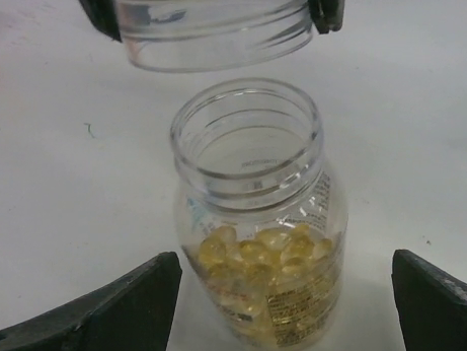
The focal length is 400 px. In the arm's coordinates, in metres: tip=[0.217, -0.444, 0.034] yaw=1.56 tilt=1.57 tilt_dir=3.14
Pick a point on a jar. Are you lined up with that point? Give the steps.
Jar: pixel (260, 211)
Going straight down, the gripper lands at: (288, 287)
Offset right in the picture ≈ -0.001 m
Offset up in the picture ≈ -0.023 m (measured parallel to the ground, though from here the point appears above the landing spot)
Picture right, in the arm's axes = (cos(yaw), sin(yaw)) = (cos(1.56), sin(1.56)) = (0.011, 1.000)
Picture up, in the arm's axes = (-sin(yaw), cos(yaw)) = (-1.000, 0.011)
Move = offset right × picture right + offset up × picture up = -0.001 × (0.011, 1.000) + (-0.023) × (-1.000, 0.011) = (0.023, -0.001) m
New position = tip + move = (0.217, -0.444) + (0.023, -0.001) = (0.240, -0.445) m
Length of the move = √(0.023² + (-0.001)²) = 0.023 m
Lined up (within 0.02 m)? 0.023 ≥ 0.02, so no
